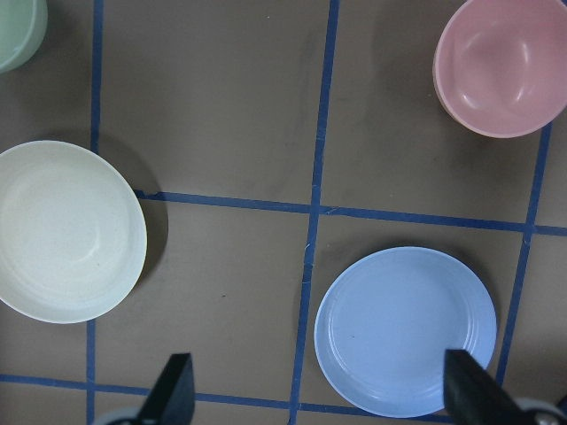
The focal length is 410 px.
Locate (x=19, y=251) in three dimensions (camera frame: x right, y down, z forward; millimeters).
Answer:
(-305, 47, 461)

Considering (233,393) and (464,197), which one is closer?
(464,197)

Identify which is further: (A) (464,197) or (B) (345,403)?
(B) (345,403)

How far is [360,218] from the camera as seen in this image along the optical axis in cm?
45.8

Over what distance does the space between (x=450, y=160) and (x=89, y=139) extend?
39.4 centimetres

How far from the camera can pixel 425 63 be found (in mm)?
430

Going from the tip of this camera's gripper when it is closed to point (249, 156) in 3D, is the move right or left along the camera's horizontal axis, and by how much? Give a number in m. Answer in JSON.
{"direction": "left", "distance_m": 0.054}

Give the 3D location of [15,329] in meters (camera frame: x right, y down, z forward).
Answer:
(-0.326, 0.143, 0.485)

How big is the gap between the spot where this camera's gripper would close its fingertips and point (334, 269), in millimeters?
311

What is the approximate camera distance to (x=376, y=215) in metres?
0.457

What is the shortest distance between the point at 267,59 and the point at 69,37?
0.211 meters

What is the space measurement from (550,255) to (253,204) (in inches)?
13.33

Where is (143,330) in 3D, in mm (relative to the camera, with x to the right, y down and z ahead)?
(-170, 143, 482)

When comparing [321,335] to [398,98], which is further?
[321,335]

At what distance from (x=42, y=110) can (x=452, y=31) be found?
1.415 ft

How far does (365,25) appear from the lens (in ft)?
1.393

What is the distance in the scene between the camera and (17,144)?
451 millimetres

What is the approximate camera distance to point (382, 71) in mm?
432

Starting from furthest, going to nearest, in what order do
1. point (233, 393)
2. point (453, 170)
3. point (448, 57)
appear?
point (233, 393) > point (453, 170) > point (448, 57)

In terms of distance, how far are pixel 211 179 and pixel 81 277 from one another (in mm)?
187

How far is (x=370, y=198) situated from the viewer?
454 mm

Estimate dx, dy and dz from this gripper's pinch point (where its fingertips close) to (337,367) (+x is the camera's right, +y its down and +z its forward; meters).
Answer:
(0.045, 0.124, 0.316)

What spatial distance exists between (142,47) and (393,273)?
1.205ft

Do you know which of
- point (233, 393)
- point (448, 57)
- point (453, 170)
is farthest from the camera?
point (233, 393)

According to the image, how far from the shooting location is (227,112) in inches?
17.37

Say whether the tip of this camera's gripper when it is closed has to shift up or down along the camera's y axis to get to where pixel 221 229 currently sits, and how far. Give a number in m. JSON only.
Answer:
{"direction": "up", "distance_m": 0.037}

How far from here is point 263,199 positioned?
0.456m
